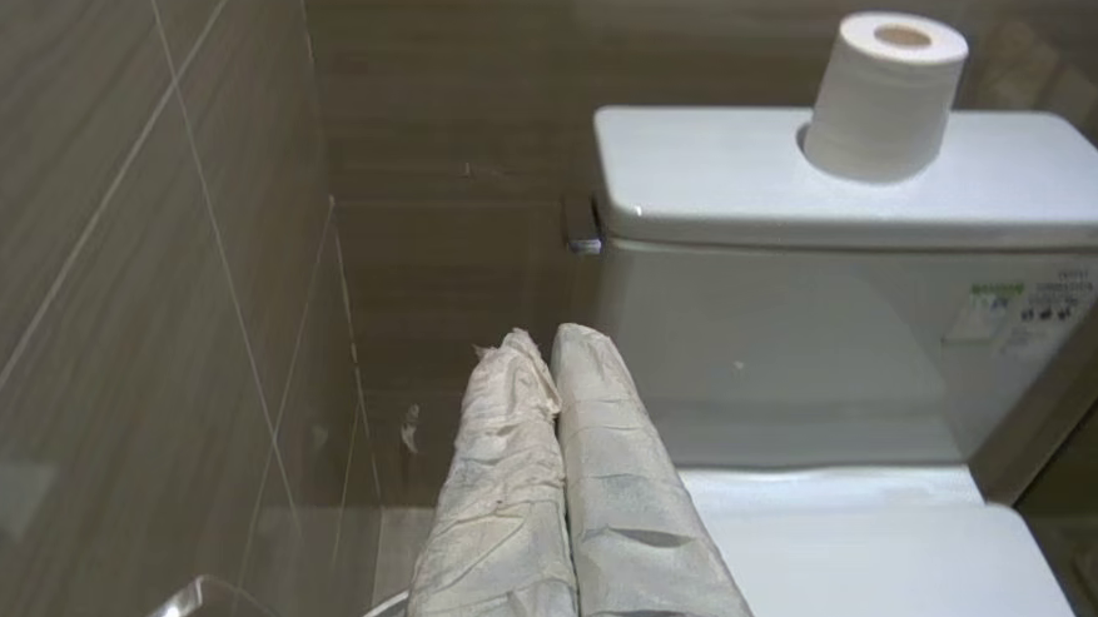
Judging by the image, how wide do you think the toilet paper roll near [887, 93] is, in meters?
0.102 meters
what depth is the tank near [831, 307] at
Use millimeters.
667 millimeters
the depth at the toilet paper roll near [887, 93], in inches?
23.5 inches
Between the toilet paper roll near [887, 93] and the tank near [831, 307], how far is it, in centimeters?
16.7 centimeters
